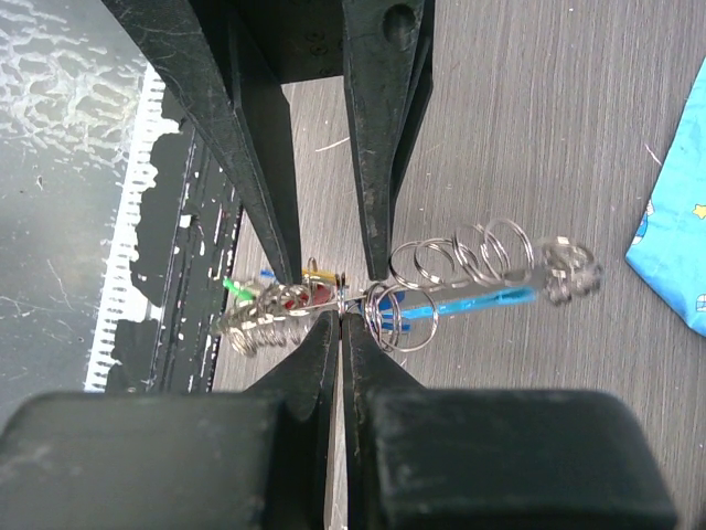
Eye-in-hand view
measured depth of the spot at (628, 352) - 14.9 in
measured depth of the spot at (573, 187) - 15.6 in
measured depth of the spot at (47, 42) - 18.4 in
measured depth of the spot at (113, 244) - 17.3 in
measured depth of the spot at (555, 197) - 15.6 in
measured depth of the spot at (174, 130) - 17.4 in
